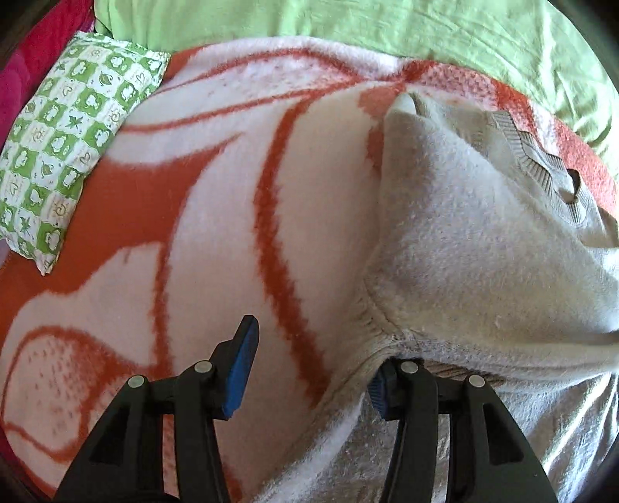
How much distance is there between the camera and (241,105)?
198 millimetres

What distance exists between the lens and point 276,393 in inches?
4.55

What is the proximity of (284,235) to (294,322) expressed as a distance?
0.173ft

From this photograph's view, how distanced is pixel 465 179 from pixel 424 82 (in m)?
0.19

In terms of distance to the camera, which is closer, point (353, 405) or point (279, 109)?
point (353, 405)

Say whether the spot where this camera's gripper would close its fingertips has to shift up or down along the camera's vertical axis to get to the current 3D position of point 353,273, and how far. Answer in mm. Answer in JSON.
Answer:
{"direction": "up", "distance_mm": 26}

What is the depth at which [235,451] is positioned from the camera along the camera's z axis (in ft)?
0.33

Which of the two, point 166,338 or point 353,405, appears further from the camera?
point 166,338

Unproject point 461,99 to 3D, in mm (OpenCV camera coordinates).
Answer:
(177, -179, 180)

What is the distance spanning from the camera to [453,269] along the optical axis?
9.3cm

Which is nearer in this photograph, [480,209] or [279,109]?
[480,209]

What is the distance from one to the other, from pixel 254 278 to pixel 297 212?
49mm

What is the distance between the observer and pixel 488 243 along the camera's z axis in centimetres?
9.2

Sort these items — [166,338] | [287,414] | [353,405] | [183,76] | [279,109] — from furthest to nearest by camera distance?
[183,76], [279,109], [166,338], [287,414], [353,405]

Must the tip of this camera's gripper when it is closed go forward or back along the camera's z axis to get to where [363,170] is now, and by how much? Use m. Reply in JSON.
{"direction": "forward", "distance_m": 0.023}

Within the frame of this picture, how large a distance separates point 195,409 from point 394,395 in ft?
0.21

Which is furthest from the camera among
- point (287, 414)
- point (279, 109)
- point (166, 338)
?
point (279, 109)

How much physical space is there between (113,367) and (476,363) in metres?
0.23

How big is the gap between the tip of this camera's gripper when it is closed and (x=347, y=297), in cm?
2.7

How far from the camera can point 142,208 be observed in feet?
0.57

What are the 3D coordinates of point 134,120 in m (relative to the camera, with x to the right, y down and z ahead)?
(-0.237, -0.192, 0.227)

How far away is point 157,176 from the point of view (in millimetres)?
182

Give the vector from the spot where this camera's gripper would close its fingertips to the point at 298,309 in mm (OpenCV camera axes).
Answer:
(-3, -6, 1)

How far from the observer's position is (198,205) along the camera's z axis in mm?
163

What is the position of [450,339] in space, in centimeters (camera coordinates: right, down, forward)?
(6.1, 3.3, 8.2)

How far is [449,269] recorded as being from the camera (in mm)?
93

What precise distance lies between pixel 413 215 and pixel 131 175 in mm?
256
